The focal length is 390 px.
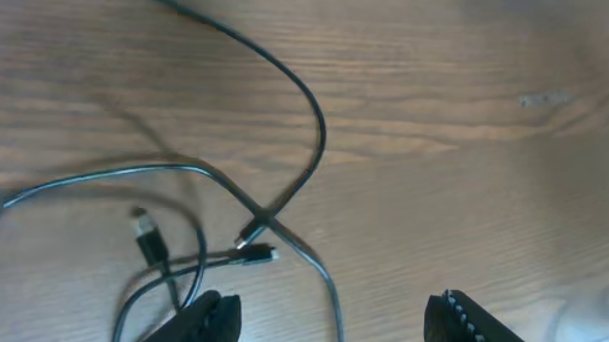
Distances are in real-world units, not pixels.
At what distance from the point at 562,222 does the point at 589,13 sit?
0.29m

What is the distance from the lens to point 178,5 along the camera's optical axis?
30.6 centimetres

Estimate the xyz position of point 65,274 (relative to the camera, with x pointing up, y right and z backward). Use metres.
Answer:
(-0.065, -0.149, -0.257)

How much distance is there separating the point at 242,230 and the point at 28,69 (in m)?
0.17

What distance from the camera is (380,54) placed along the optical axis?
1.187 feet

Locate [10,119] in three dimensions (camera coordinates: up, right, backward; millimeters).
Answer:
(33, -184, -260)

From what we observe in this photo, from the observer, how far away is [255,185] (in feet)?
1.00

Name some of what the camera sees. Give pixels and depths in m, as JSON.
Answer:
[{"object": "desk", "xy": [514, 174], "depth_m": 0.396}]

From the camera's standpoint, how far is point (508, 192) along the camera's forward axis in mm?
390

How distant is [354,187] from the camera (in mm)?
333

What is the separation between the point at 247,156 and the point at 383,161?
12.1 cm

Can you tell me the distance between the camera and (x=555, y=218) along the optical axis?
408mm

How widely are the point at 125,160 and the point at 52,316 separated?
0.10 metres

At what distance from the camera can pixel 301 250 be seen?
0.31 meters

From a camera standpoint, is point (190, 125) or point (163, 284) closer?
point (163, 284)

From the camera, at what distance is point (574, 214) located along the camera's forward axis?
419 mm

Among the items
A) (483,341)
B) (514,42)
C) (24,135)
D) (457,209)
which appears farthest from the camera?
(514,42)

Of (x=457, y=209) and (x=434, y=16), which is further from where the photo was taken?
(x=434, y=16)
